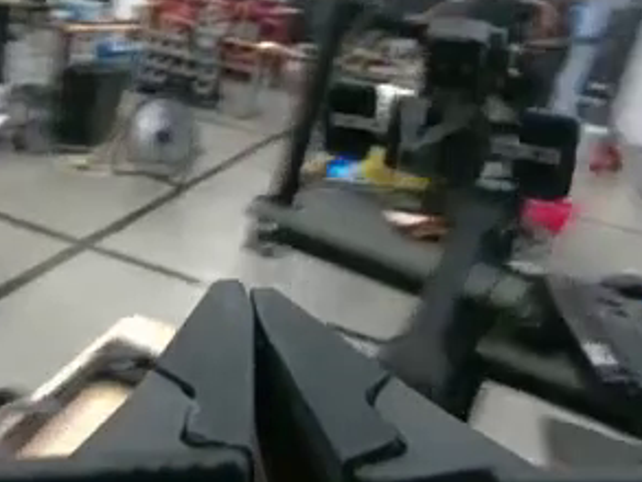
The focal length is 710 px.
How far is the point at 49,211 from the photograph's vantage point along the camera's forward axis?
3.090 metres

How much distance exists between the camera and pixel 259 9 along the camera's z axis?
446.6 centimetres

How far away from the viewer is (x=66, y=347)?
2233 millimetres

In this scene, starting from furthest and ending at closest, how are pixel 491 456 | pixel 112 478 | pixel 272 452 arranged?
1. pixel 272 452
2. pixel 491 456
3. pixel 112 478

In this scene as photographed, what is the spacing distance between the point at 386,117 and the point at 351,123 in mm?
29

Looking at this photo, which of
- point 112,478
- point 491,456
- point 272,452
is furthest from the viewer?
point 272,452

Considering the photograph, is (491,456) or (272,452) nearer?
(491,456)

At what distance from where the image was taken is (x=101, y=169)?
366.6cm

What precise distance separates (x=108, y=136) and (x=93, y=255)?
143.1 cm

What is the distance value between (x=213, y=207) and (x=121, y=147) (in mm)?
833

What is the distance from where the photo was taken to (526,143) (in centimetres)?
50.8

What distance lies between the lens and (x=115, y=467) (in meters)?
0.035

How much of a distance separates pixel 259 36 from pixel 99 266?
2304mm

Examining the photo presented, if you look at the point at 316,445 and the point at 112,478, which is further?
the point at 316,445

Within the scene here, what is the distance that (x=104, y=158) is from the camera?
3819 millimetres

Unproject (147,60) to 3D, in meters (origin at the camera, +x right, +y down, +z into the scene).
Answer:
(-1.027, -1.076, 4.069)

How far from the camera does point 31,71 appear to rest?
12.578 ft

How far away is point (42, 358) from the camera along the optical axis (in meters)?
2.154

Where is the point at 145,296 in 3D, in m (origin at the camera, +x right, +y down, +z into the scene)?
(-0.665, 0.212, 2.640)

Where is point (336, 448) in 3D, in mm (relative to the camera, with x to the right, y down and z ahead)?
(1, 18, 66)

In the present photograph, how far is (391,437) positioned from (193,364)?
23 millimetres

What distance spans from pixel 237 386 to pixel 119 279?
2755mm
